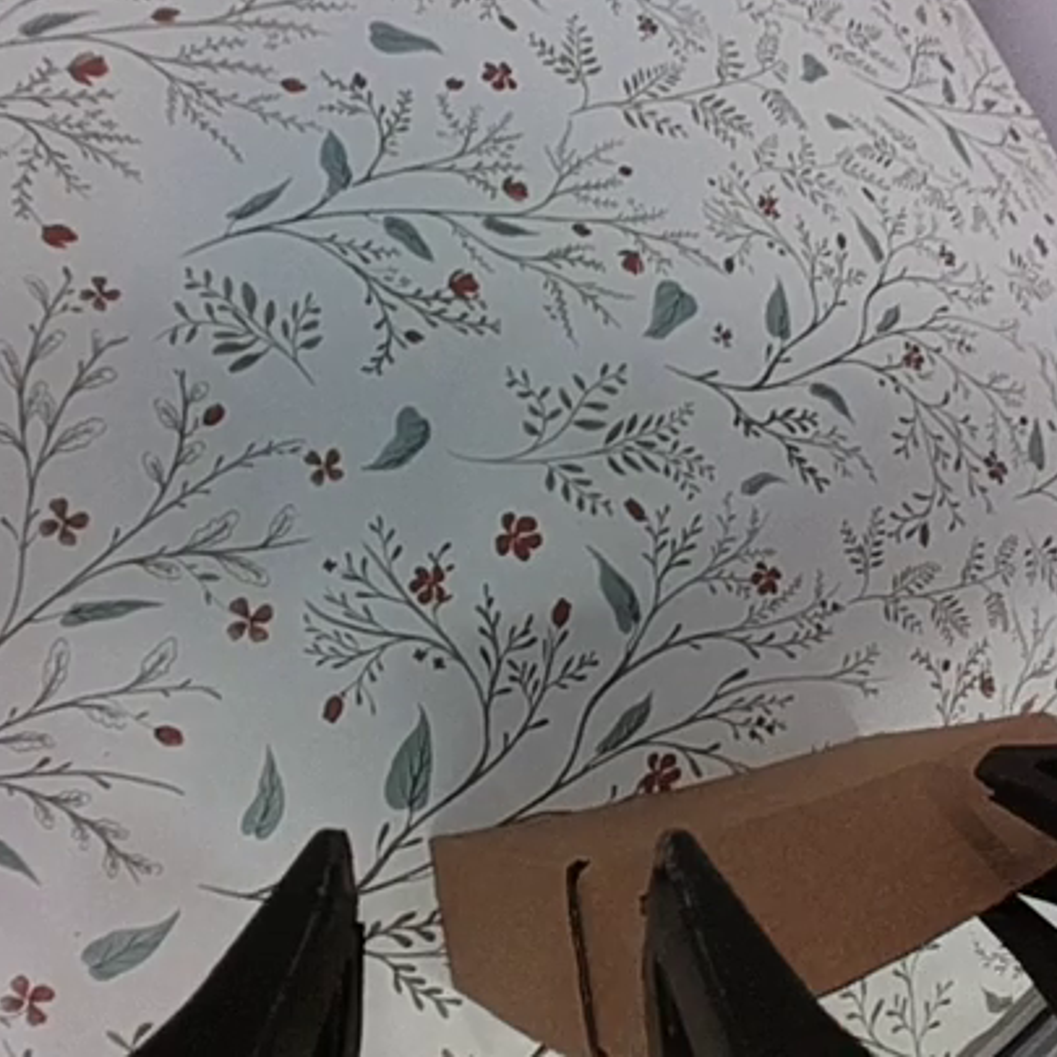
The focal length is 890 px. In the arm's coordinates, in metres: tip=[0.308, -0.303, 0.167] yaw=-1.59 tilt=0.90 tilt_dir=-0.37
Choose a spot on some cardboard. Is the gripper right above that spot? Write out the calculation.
Cardboard: pixel (865, 846)
Spot straight below the gripper: (272, 804)
Gap right in the picture ≈ 0.114 m
Gap up in the picture ≈ -0.010 m
Picture right, in the arm's axes = (cos(yaw), sin(yaw)) = (cos(-1.59), sin(-1.59)) = (-0.019, -1.000)
Picture up, in the arm's axes = (-sin(yaw), cos(yaw)) = (1.000, -0.019)
Move = gap right × picture right + gap up × picture up = 0.114 × (-0.019, -1.000) + (-0.010) × (1.000, -0.019) = (-0.012, -0.114) m
Goal = tip + move = (0.308, -0.303) + (-0.012, -0.114) = (0.296, -0.417) m
Length of the move = √((-0.012)² + (-0.114)²) = 0.115 m
Lined up (within 0.02 m)? 0.115 ≥ 0.02, so no
